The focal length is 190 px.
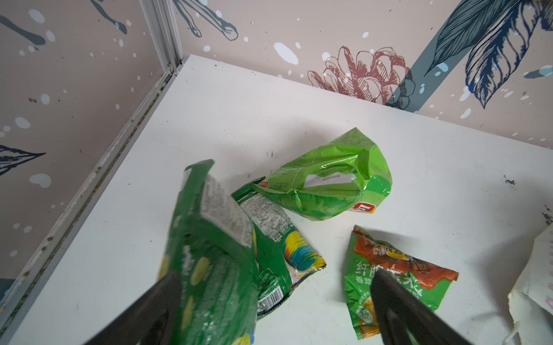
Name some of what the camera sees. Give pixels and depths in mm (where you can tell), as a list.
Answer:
- rainbow-print packet (278, 247): 248 mm
- bright green packet (326, 181): 226 mm
- green-and-orange packet (398, 278)
- dark green packet (209, 253)

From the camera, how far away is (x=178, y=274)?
0.296 ft

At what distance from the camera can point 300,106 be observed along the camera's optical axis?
1.452 ft

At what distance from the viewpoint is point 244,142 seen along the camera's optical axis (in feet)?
1.216

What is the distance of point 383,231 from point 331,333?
170 mm

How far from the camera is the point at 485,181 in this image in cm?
42.6

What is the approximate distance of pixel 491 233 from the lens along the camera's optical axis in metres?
0.364

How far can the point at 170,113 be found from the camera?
0.374 meters

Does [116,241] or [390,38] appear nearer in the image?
[116,241]

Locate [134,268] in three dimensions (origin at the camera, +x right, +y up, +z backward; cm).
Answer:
(-18.2, -12.1, -25.1)

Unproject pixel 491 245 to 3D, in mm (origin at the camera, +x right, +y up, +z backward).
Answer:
(395, -131, -353)

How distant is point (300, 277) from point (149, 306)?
0.679ft

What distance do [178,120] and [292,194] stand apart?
0.267 m

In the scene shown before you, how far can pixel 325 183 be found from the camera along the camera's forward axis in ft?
0.742

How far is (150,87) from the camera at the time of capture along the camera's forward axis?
447mm

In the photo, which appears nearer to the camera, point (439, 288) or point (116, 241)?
point (439, 288)

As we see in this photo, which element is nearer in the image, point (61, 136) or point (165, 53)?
point (61, 136)

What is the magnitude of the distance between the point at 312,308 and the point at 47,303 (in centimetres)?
31.6
